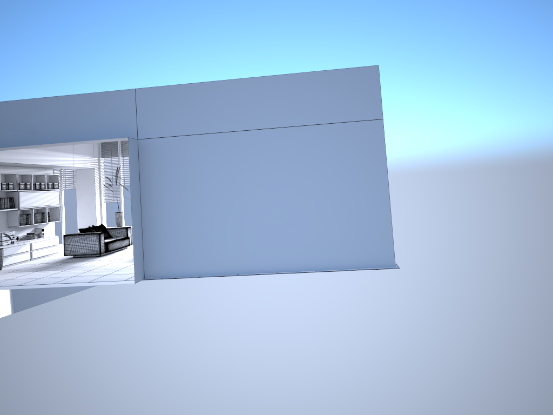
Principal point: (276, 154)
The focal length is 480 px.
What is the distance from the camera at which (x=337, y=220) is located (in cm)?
722

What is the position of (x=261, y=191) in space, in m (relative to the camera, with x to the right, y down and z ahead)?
(-0.23, 0.57, 7.39)

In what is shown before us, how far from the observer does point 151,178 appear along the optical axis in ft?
25.0

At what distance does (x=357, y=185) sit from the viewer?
284 inches

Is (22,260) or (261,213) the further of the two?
(22,260)

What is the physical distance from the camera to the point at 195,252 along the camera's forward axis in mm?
7462

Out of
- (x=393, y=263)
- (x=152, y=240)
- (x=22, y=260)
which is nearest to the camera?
(x=393, y=263)

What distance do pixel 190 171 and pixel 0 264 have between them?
504 centimetres

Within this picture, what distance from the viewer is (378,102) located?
23.8ft

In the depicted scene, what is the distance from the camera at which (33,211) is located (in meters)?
11.6

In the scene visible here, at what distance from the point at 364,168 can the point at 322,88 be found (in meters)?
1.39

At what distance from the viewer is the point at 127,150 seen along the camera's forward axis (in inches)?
565

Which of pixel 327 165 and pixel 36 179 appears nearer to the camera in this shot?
pixel 327 165

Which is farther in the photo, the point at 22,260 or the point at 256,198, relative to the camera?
the point at 22,260

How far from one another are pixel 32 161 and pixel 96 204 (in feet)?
10.4

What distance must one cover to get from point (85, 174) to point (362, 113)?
9.78 metres

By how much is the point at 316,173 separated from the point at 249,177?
1052 mm

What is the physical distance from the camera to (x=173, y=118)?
7.64 meters

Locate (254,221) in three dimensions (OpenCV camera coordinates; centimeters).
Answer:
(-35, 103, 738)

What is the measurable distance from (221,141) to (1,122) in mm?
3790

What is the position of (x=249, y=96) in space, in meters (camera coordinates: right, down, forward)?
(-0.43, -0.91, 7.50)

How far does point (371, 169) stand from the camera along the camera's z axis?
720 centimetres

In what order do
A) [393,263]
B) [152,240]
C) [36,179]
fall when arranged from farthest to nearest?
[36,179] > [152,240] > [393,263]
